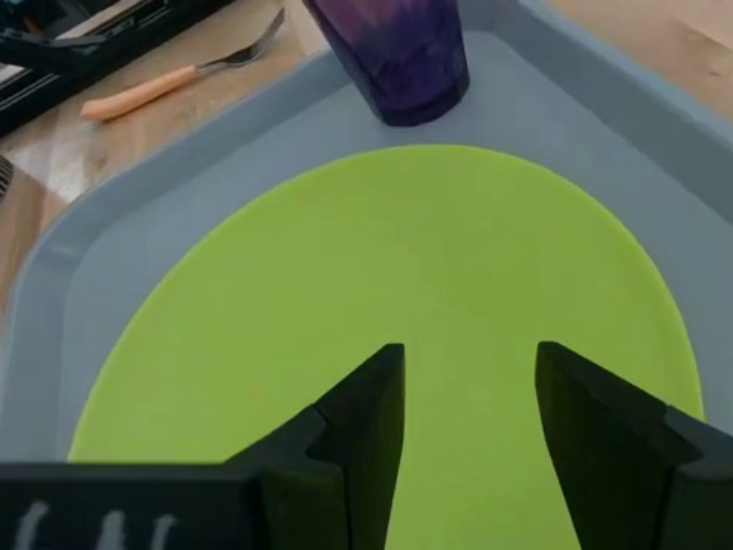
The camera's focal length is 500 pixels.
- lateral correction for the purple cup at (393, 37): left
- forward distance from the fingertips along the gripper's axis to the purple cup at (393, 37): 0.183 m
